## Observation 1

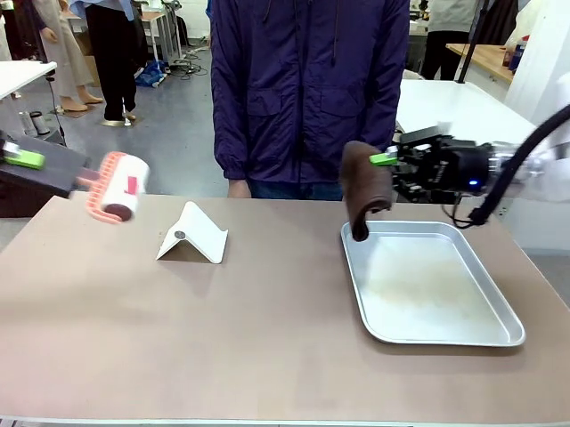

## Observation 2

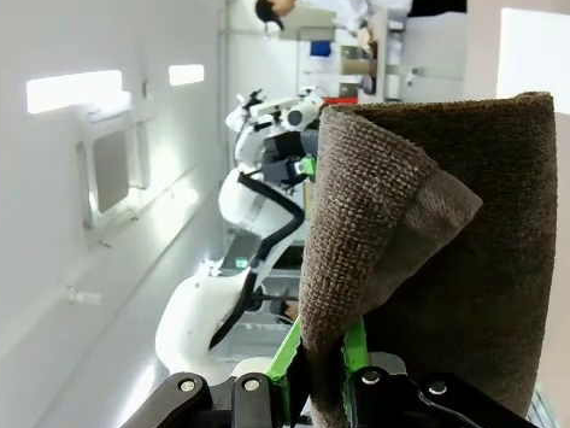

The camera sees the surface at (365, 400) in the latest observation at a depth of 9 cm.
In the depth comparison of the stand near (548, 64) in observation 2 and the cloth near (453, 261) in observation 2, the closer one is the cloth.
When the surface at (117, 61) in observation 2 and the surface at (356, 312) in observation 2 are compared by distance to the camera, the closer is the surface at (356, 312) in observation 2.
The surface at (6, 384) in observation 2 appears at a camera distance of 174 cm.
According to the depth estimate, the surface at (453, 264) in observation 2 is 13 cm from the camera.
